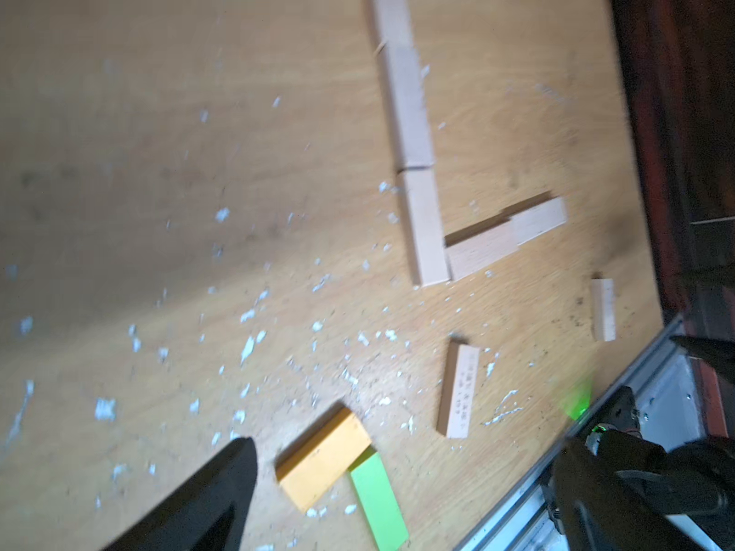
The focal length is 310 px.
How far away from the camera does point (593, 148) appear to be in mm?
387

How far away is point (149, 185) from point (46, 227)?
0.048 meters

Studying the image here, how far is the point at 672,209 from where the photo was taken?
1.449 feet

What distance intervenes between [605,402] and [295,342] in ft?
1.356

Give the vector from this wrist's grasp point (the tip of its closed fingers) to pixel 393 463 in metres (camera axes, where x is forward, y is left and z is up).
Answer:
(0.155, -0.013, -0.092)

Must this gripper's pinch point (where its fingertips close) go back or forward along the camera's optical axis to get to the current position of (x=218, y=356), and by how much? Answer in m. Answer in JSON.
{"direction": "forward", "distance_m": 0.107}

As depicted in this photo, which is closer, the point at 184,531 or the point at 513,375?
the point at 184,531

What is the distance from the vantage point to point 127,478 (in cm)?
18.2

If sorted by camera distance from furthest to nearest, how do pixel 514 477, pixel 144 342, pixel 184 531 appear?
pixel 514 477 > pixel 144 342 > pixel 184 531

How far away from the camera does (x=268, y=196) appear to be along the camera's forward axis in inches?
8.48

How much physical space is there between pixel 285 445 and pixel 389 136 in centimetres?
23.2

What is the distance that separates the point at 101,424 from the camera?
178 mm

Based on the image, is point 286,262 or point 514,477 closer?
point 286,262

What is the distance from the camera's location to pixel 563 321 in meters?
0.349

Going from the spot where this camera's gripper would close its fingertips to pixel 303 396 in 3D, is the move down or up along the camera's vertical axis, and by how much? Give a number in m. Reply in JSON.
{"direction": "down", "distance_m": 0.029}

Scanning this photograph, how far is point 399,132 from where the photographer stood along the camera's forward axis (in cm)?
24.8

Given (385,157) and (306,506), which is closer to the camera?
(306,506)

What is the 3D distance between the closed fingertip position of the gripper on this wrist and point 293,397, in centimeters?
14.1

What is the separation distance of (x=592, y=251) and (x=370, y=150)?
328 mm

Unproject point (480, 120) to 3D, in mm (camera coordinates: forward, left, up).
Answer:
(299, -114, 144)

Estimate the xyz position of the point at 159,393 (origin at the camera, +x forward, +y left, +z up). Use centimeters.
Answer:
(18.9, 11.7, -6.3)

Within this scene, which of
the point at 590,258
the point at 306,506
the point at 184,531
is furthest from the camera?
the point at 590,258

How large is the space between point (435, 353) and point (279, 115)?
0.698 feet

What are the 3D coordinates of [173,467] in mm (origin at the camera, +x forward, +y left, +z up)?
(190, 111, -104)

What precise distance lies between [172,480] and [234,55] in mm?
245

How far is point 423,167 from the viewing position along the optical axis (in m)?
0.257

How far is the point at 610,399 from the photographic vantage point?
381 mm
